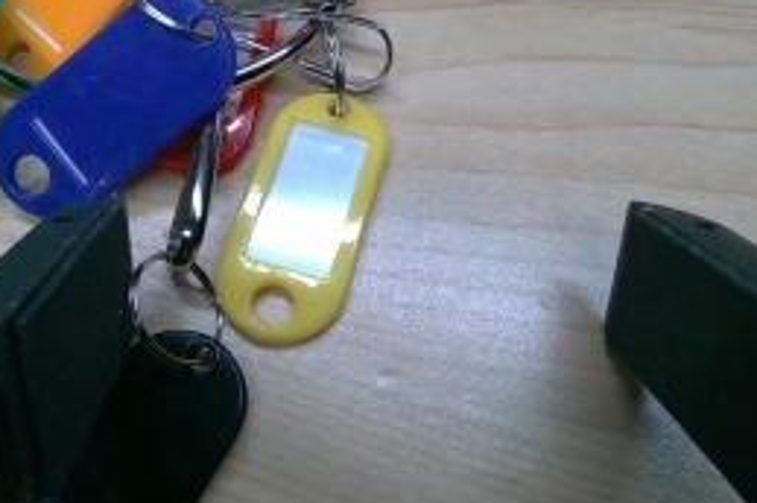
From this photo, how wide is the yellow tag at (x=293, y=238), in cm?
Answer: 2.0 cm
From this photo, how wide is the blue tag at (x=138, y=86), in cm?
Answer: 2.2 cm
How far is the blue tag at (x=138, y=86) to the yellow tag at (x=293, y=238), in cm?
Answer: 3.6 cm
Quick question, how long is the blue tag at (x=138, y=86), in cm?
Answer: 4.7 cm
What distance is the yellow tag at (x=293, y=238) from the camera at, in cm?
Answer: 10.6 cm
